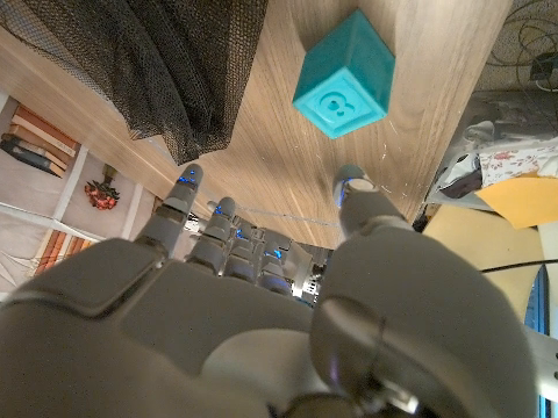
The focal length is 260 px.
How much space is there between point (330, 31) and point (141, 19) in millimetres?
165

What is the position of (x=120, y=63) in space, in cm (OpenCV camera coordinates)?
(-17.6, -14.9, 27.4)

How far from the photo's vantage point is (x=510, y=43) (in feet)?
3.452

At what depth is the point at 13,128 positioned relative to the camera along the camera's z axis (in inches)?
18.22

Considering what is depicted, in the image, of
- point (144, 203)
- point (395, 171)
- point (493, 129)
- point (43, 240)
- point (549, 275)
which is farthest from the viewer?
point (549, 275)

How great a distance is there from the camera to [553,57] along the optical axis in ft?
3.462

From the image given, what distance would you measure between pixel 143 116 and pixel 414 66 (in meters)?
0.312

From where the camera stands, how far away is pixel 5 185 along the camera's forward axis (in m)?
0.456

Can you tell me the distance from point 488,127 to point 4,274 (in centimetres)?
165.6

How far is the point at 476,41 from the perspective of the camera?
20.3cm

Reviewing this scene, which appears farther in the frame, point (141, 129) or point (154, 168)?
point (154, 168)

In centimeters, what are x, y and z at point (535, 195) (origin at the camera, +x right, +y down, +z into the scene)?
(117.1, -5.4, 132.0)

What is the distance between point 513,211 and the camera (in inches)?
57.04

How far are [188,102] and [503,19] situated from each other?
11.10 inches

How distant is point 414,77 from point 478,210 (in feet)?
5.574

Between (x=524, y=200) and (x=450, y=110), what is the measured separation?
1492 mm

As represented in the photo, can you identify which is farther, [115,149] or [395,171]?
[115,149]

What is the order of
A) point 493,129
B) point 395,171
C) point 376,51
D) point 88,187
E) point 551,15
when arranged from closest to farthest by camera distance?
point 376,51, point 395,171, point 88,187, point 551,15, point 493,129

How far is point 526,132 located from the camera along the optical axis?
114.1 centimetres

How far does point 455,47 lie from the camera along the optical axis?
0.209 metres

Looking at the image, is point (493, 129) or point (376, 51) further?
point (493, 129)

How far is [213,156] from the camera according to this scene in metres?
0.463

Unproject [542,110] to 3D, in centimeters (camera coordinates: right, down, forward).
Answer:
(102.5, -35.4, 113.9)
